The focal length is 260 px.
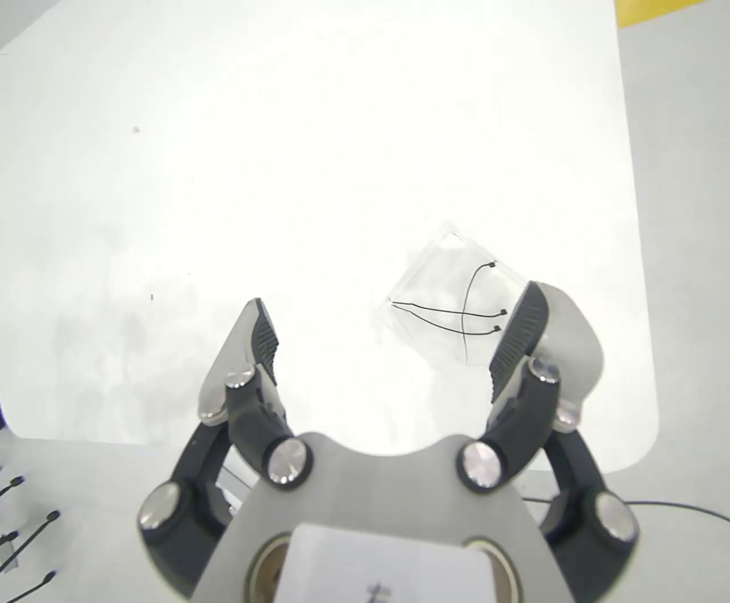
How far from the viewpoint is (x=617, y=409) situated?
19.6cm

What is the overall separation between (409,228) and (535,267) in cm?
10.8

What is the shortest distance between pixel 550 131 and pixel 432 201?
9.8 centimetres

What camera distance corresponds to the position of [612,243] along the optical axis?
0.19m

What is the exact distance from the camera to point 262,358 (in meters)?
0.09

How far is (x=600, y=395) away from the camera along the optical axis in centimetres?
19.8

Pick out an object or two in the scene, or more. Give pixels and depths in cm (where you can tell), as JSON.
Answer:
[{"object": "white table", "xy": [284, 172], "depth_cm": 25.9}, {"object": "see-through sheet", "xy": [432, 274]}]

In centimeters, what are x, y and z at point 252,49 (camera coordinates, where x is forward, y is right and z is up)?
(25.3, -13.4, 23.1)

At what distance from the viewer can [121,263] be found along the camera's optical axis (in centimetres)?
34.3

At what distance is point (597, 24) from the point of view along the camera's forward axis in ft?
0.57

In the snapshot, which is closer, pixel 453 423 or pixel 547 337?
pixel 547 337

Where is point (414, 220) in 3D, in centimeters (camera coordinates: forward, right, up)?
(22.6, 2.4, 5.4)

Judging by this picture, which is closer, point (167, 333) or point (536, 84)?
point (536, 84)

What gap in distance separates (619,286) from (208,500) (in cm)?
25.5

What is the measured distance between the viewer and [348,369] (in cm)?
26.2

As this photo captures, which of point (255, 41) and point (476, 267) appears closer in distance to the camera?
point (476, 267)

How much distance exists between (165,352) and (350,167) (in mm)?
343

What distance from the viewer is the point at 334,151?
9.48 inches
